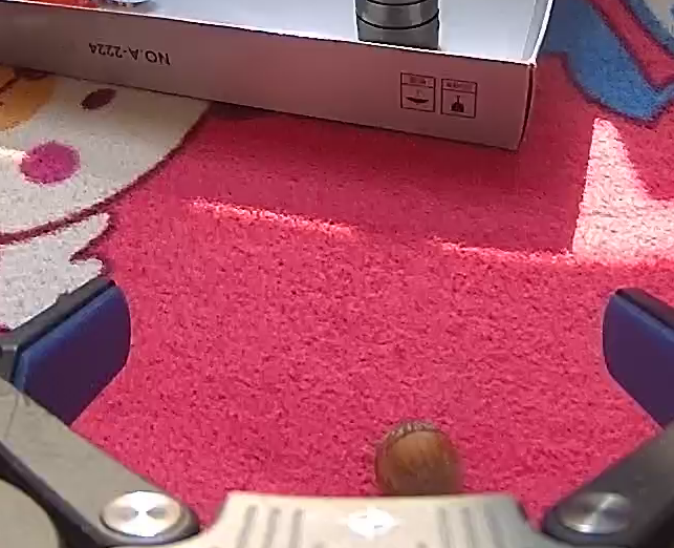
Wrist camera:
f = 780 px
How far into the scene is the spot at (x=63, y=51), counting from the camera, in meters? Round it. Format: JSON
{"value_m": 0.29}

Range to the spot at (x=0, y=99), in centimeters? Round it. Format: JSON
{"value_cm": 30}

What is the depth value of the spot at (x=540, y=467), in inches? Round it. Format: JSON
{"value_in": 7}

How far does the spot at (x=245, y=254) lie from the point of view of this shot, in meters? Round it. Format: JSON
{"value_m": 0.23}

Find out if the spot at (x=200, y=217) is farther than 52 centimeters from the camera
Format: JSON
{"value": false}

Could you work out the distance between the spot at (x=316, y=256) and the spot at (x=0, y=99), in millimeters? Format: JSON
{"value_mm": 161}

